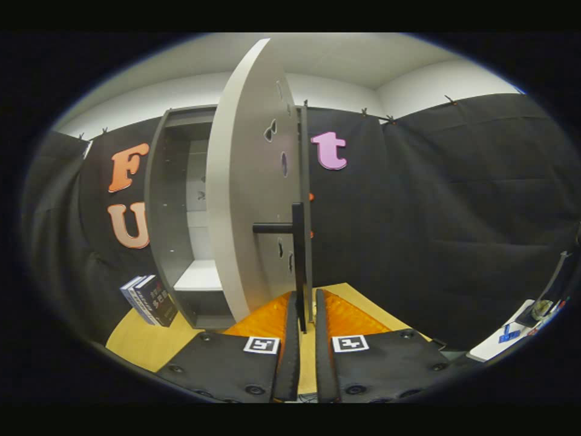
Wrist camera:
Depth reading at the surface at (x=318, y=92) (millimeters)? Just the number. 1411
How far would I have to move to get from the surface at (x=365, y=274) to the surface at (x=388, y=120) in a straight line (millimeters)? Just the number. 1240
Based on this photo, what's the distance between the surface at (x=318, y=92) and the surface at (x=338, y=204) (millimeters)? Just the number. 1230
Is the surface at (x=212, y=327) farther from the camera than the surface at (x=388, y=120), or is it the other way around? surface at (x=388, y=120)
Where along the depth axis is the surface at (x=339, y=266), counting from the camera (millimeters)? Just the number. 1113
